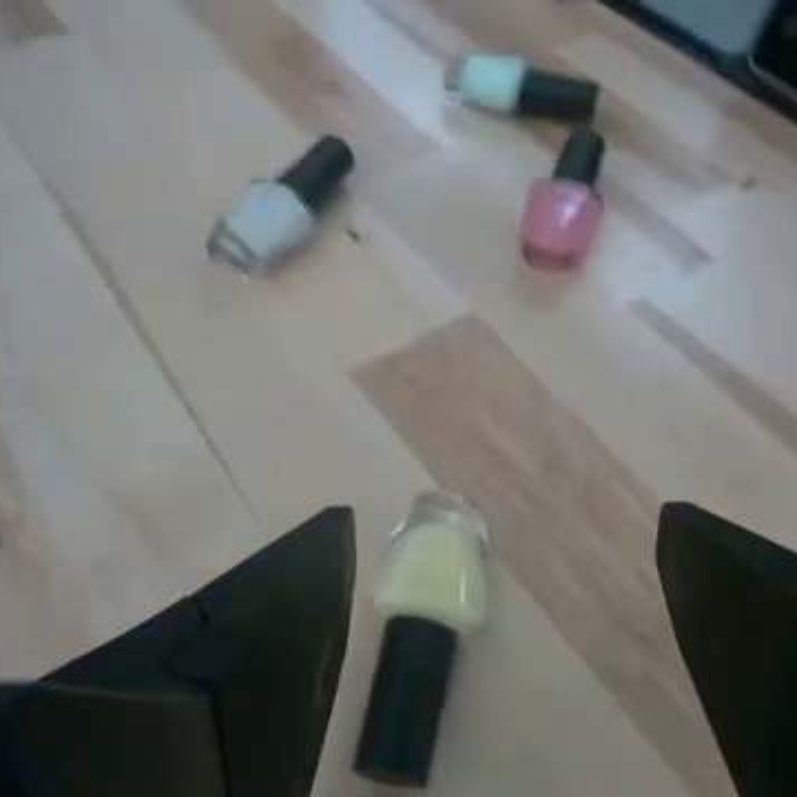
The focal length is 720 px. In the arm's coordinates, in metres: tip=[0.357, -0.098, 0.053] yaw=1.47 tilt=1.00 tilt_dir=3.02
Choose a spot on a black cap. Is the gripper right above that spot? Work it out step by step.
Black cap: at (412, 665)
Spot straight below the gripper: (484, 671)
Offset right in the image ≈ -0.016 m
Offset up in the image ≈ -0.003 m
Image right, in the arm's axes = (cos(yaw), sin(yaw)) = (cos(1.47), sin(1.47)) = (0.101, 0.995)
Image up, in the arm's axes = (-sin(yaw), cos(yaw)) = (-0.995, 0.101)
Move = offset right * image right + offset up * image up = -0.016 * (0.101, 0.995) + (-0.003) * (-0.995, 0.101) = (0.001, -0.016) m
Goal = tip + move = (0.357, -0.098) + (0.001, -0.016) = (0.358, -0.114) m
Length of the move = sqrt(0.001^2 + (-0.016)^2) = 0.016 m
Lined up (within 0.02 m)? 0.016 < 0.02, so yes
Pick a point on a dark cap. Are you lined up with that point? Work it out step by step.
Dark cap: at (556, 96)
Spot straight below the gripper: (484, 671)
Offset right in the image ≈ 0.034 m
Offset up in the image ≈ 0.222 m
Image right, in the arm's axes = (cos(yaw), sin(yaw)) = (cos(1.47), sin(1.47)) = (0.101, 0.995)
Image up, in the arm's axes = (-sin(yaw), cos(yaw)) = (-0.995, 0.101)
Move = offset right * image right + offset up * image up = 0.034 * (0.101, 0.995) + 0.222 * (-0.995, 0.101) = (-0.217, 0.056) m
Goal = tip + move = (0.357, -0.098) + (-0.217, 0.056) = (0.140, -0.042) m
Length of the move = sqrt((-0.217)^2 + 0.056^2) = 0.224 m
Lined up (within 0.02 m)? 0.224 >= 0.02, so no
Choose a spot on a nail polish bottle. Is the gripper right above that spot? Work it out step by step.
Nail polish bottle: at (264, 229)
Spot straight below the gripper: (484, 671)
Offset right in the image ≈ -0.068 m
Offset up in the image ≈ 0.134 m
Image right, in the arm's axes = (cos(yaw), sin(yaw)) = (cos(1.47), sin(1.47)) = (0.101, 0.995)
Image up, in the arm's axes = (-sin(yaw), cos(yaw)) = (-0.995, 0.101)
Move = offset right * image right + offset up * image up = -0.068 * (0.101, 0.995) + 0.134 * (-0.995, 0.101) = (-0.140, -0.054) m
Goal = tip + move = (0.357, -0.098) + (-0.140, -0.054) = (0.217, -0.152) m
Length of the move = sqrt((-0.140)^2 + (-0.054)^2) = 0.150 m
Lined up (within 0.02 m)? 0.150 >= 0.02, so no
